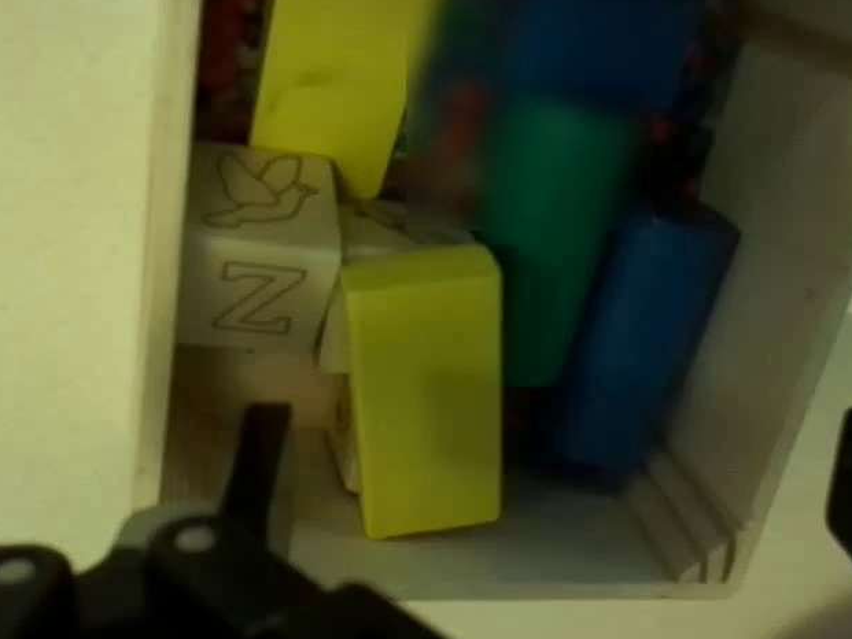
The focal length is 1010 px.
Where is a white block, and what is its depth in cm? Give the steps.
Pixel: (264, 220)
Opposite edges: (253, 347), (269, 150)
Span in the image = √((269 - 253)² + (347 - 150)²) = 198 px
Physical span ≈ 4.0 cm
Distance from the camera = focal length × physical span / span in the image = 1010 × 4.0 / 198 = 20.4 cm
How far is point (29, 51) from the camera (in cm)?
19.8
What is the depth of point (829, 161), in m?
0.19
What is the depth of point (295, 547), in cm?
20.9
